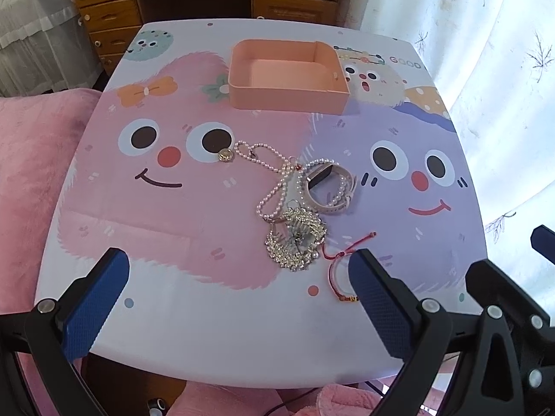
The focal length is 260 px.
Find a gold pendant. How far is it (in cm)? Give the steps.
Pixel: (292, 249)
Edges: (270, 230), (319, 246)
Size in pixels = sqrt((319 - 270)^2 + (246 - 230)^2) = 52 px
True size: about 6.1 cm
Depth = focal length * true size / size in pixels = 260 * 6.1 / 52 = 30.5 cm
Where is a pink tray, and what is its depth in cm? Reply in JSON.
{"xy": [302, 77], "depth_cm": 43.2}
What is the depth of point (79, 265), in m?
0.288
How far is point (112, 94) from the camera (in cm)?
43.4
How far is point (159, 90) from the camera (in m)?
0.431
